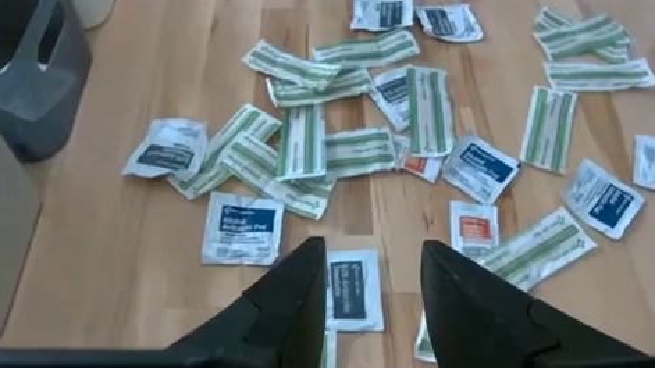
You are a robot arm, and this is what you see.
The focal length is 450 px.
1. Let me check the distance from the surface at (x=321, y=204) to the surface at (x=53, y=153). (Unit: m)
0.197 meters
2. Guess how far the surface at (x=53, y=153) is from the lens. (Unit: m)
The camera is 0.327 meters from the surface at (x=53, y=153).
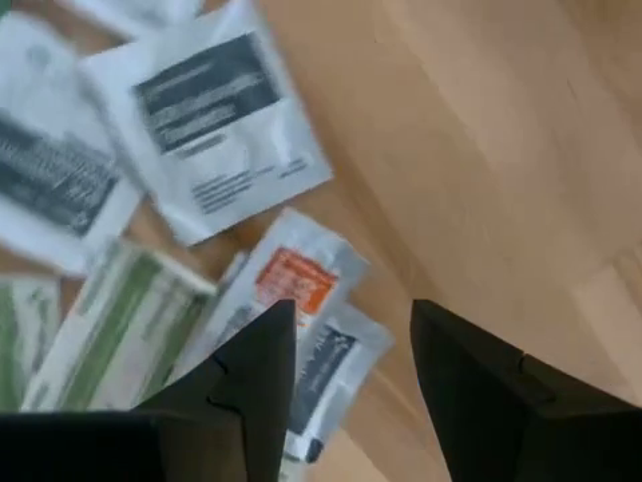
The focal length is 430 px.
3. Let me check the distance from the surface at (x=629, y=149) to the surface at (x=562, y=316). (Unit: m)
0.059 meters
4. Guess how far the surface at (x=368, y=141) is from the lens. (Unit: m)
The camera is 0.130 meters from the surface at (x=368, y=141).
